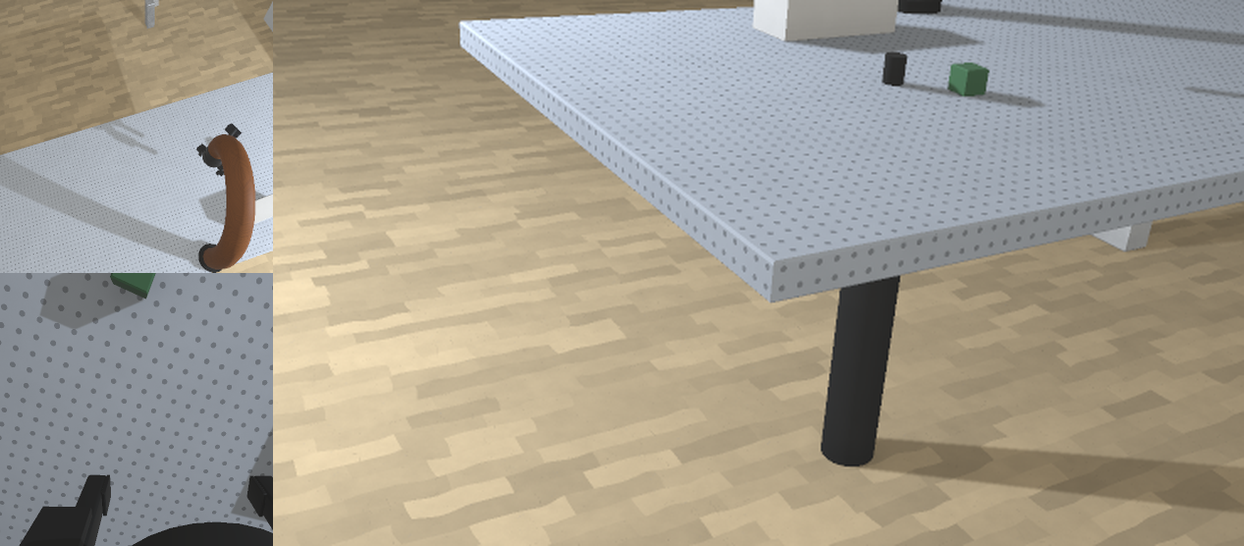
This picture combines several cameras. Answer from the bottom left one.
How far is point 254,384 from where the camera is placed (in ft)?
0.71

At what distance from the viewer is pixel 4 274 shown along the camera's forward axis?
7.64 inches

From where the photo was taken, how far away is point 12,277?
0.19 meters

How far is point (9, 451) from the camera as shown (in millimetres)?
234

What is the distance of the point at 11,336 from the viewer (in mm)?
206

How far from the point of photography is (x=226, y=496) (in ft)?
0.81

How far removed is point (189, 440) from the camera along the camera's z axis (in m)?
0.23

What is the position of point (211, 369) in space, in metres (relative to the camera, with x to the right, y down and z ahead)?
(0.065, -0.033, 0.212)

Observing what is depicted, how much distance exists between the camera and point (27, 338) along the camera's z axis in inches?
8.12

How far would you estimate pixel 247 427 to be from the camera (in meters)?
0.23
